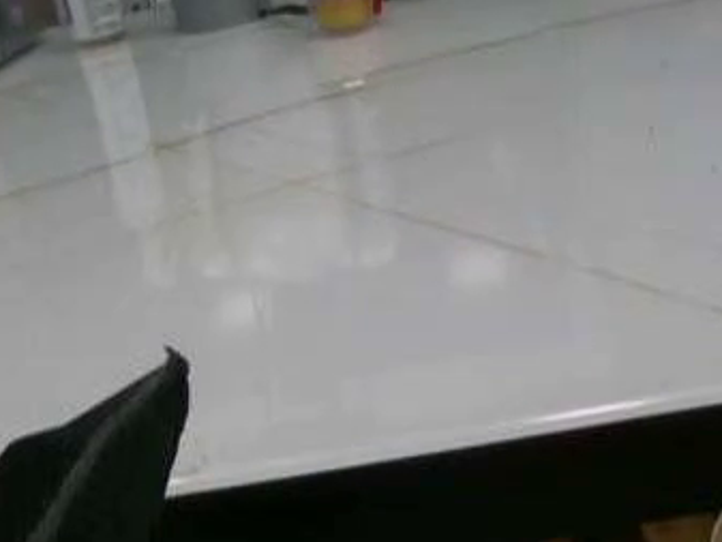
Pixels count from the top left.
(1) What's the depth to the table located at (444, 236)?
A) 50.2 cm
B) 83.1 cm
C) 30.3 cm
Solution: C
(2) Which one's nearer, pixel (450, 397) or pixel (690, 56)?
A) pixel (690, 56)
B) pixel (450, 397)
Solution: B
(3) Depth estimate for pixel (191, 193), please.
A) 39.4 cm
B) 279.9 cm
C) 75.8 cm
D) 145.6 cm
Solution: A
